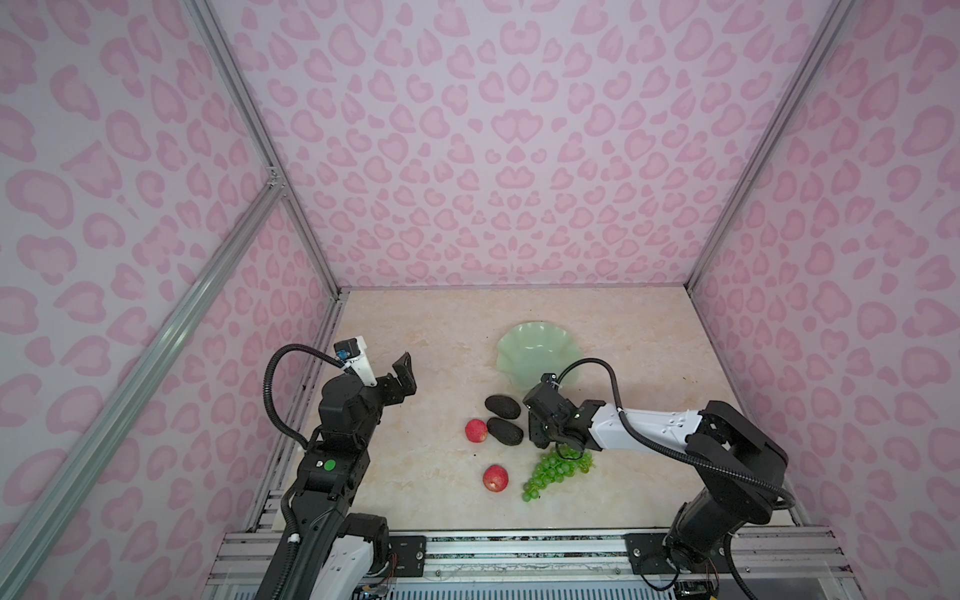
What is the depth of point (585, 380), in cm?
101.9
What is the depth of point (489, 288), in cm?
123.4
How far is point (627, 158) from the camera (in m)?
0.947
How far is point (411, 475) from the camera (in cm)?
86.0
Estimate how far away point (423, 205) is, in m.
1.038
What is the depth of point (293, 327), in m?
1.056
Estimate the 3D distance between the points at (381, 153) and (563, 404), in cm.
74.4
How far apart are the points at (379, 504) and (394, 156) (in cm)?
82.2
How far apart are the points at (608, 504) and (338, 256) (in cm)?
101.6
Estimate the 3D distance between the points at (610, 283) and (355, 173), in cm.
84.7
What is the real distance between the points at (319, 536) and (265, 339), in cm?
62.4
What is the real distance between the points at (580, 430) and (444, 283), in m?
0.765
